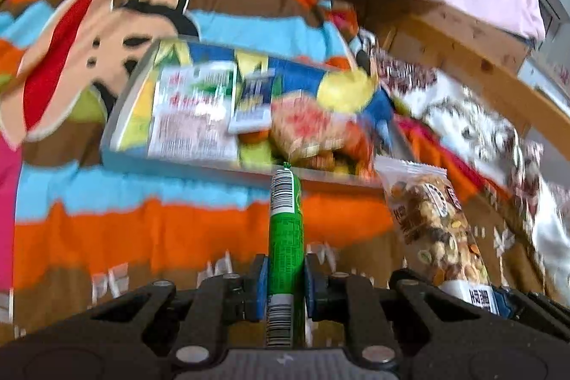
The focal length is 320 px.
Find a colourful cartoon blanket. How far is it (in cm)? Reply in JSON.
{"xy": [45, 235], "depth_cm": 18.5}
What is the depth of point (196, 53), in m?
0.426
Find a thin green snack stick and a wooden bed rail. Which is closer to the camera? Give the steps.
Thin green snack stick: pixel (287, 252), depth ≈ 14.7 cm
Wooden bed rail: pixel (434, 34), depth ≈ 59.7 cm
Comparison: 14.7 < 59.7
Answer: thin green snack stick
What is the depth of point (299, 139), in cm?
32.5
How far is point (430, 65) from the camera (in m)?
0.628
